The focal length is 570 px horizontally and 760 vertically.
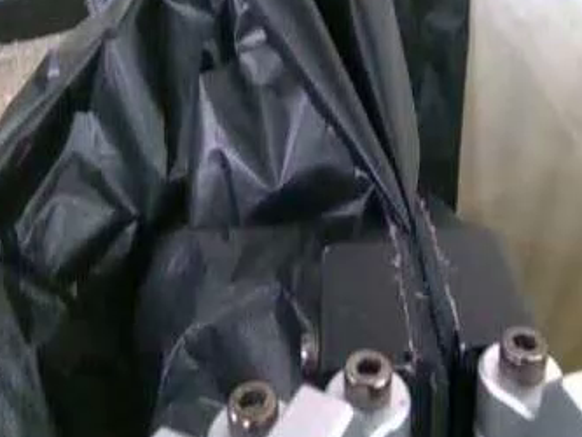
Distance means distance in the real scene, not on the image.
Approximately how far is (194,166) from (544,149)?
0.398 feet

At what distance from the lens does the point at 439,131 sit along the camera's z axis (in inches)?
7.86

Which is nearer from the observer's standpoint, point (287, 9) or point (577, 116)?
point (287, 9)

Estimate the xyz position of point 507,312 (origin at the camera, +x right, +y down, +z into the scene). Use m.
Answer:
(0.038, 0.012, 0.097)

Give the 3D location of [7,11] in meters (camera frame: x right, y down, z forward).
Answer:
(-0.278, -0.153, 0.577)

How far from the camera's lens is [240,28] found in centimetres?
15.7

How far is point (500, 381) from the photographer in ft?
0.28

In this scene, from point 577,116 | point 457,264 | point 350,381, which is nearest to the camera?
point 350,381

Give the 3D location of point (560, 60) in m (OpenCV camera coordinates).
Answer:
(0.086, -0.038, 0.175)

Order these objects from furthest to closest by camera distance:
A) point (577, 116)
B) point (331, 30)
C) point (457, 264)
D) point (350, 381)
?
point (577, 116) > point (331, 30) > point (457, 264) > point (350, 381)

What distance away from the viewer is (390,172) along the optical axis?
0.13 meters

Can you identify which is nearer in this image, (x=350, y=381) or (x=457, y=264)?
(x=350, y=381)

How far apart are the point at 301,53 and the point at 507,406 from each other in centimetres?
7.9

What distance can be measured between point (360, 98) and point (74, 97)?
9.1cm

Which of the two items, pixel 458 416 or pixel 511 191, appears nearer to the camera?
pixel 458 416

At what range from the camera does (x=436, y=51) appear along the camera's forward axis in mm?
188

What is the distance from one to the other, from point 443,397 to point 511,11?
12.0 cm

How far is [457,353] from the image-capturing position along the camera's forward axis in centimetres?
9.2

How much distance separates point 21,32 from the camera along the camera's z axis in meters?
0.59

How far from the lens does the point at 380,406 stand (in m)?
0.09

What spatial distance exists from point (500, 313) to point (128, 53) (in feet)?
0.40

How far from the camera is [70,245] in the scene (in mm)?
165

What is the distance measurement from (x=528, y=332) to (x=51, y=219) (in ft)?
0.43
